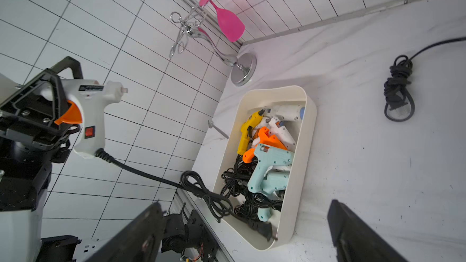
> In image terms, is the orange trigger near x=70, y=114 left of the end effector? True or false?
true
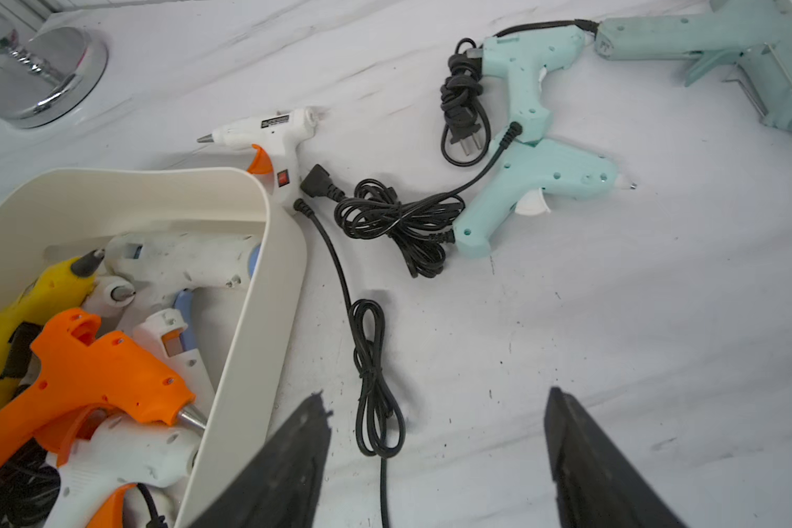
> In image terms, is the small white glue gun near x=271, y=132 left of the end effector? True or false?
true
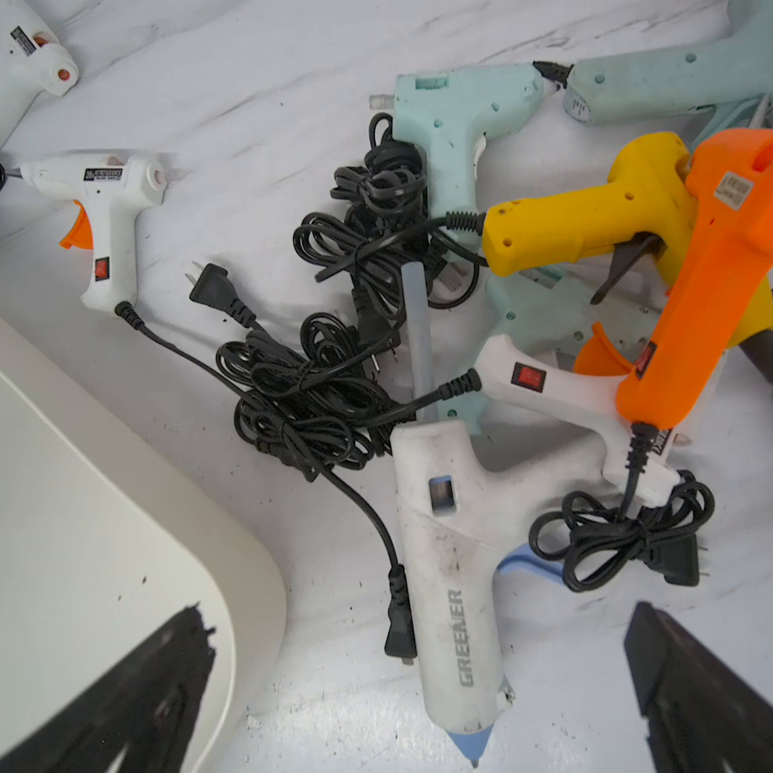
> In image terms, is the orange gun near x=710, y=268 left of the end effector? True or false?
false
